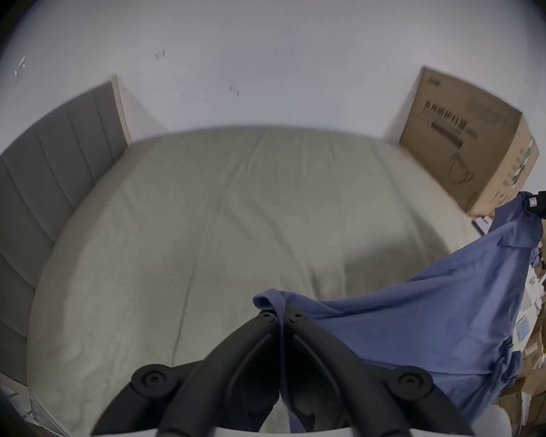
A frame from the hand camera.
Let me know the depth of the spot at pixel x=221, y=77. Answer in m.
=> Estimated at 0.649 m.
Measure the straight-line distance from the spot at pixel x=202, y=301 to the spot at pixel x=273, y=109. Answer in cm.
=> That's roughly 83.1 cm.
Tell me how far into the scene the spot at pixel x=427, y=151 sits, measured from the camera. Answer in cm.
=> 68.0 cm from the camera.
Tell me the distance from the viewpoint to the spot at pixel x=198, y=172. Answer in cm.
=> Estimated at 52.2 cm.
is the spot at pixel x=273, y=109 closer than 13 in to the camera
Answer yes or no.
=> no
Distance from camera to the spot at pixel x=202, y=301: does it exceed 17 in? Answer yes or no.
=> no
